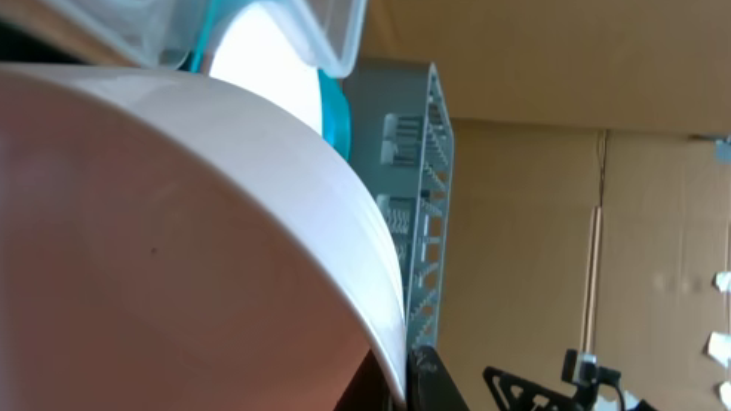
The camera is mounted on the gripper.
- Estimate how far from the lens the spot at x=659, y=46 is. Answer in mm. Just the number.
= 729
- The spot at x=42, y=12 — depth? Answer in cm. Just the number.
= 19.2
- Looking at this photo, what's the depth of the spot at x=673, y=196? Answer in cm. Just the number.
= 109.7
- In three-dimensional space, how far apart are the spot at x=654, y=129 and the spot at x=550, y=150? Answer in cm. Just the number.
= 23.9
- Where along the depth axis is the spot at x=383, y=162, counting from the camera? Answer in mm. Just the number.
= 562
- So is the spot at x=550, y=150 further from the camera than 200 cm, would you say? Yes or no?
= No.
